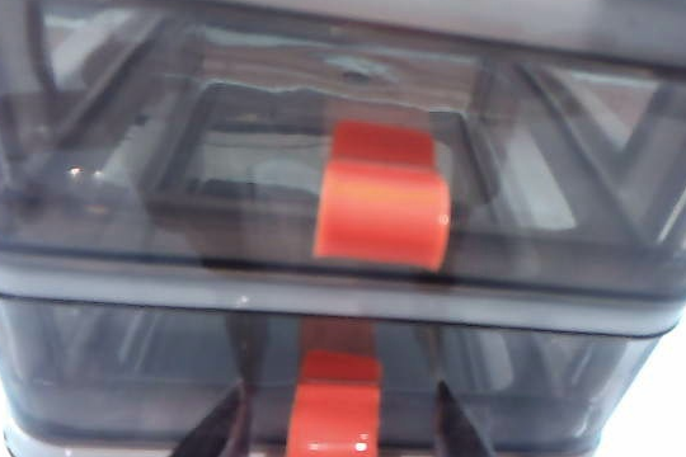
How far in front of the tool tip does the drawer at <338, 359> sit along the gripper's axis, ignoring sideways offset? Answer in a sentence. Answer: The axial distance from the jaws to the drawer at <338, 359> is 0.9 cm.
